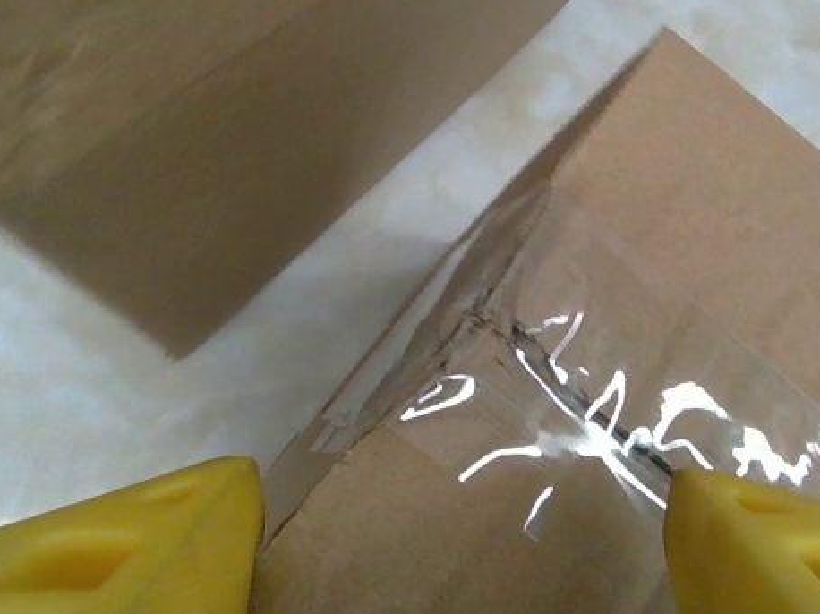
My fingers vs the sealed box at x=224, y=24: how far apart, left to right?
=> left 3.5 cm
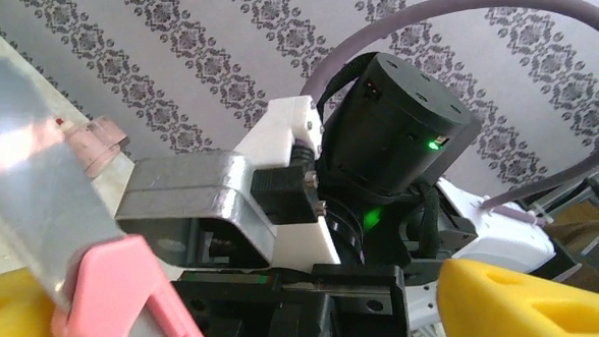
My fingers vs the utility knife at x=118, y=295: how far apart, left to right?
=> left 2.6 cm
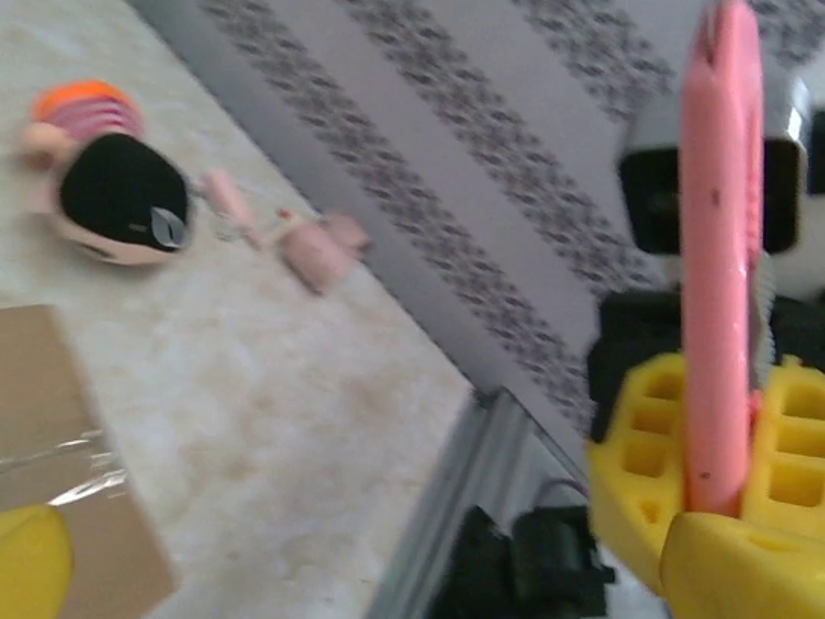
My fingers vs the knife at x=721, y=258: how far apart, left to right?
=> right 6.5 cm
